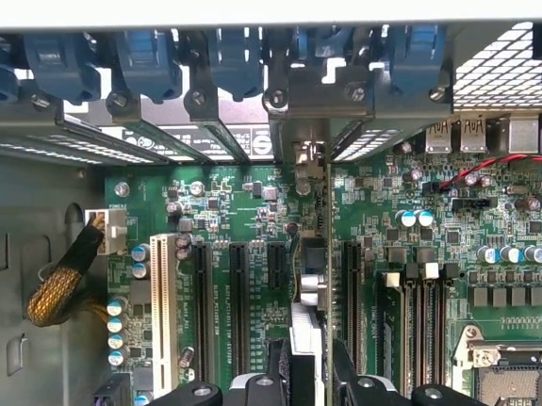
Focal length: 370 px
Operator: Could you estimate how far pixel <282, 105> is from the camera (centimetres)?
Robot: about 9.6 cm
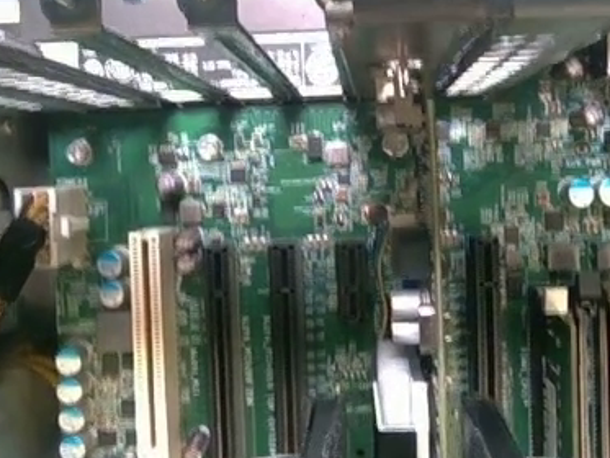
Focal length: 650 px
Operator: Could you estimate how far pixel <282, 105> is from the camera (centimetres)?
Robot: about 20.3 cm
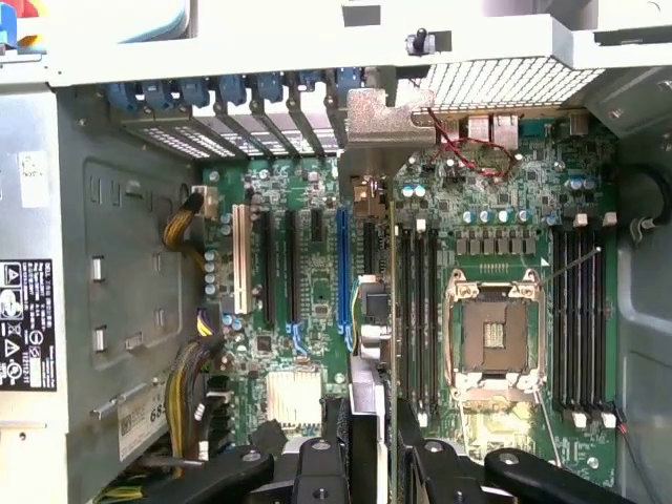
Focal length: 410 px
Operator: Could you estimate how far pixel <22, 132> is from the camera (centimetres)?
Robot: about 19.5 cm
